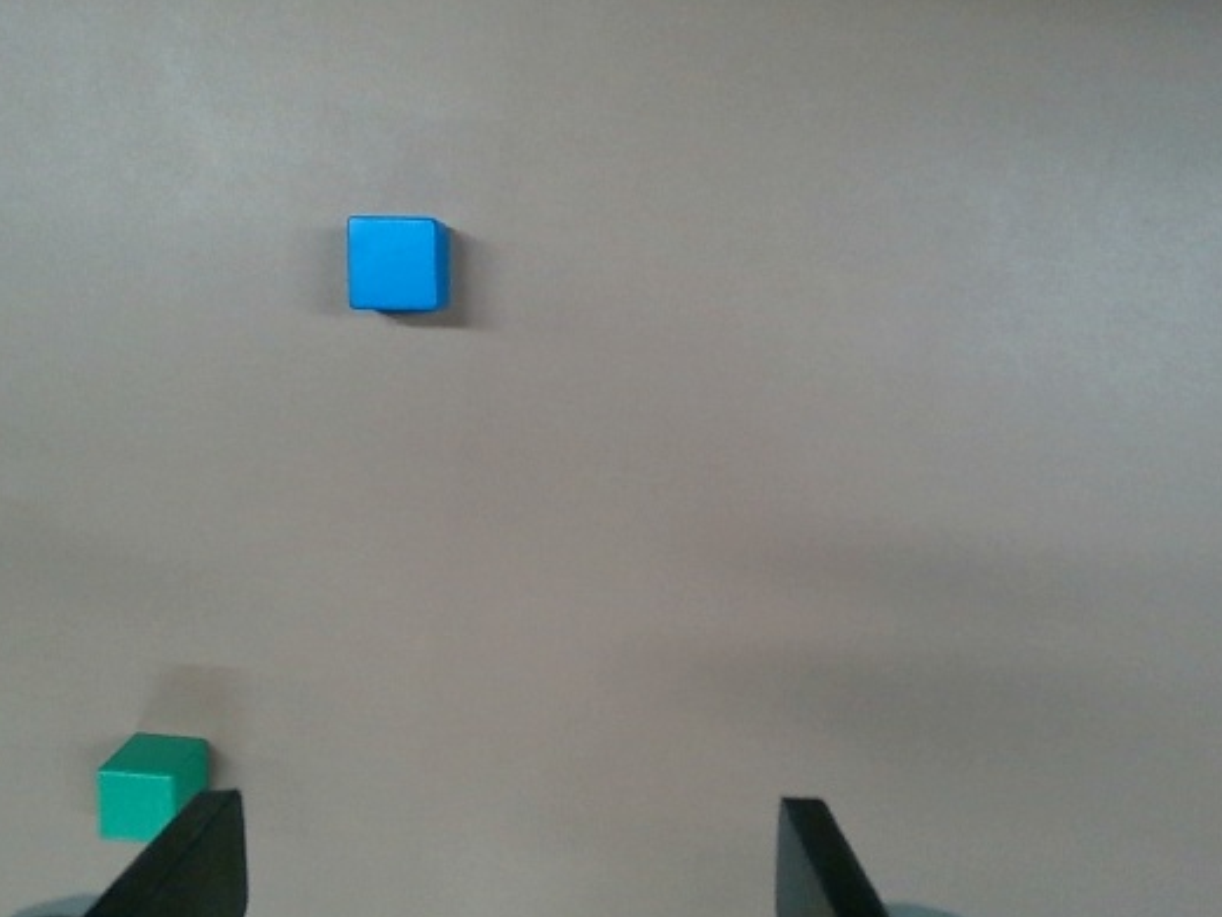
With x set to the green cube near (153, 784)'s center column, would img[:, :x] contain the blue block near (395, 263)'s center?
No.
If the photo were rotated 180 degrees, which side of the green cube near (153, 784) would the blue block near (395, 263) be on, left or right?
Left.
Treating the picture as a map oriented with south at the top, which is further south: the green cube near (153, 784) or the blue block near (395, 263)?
The blue block.
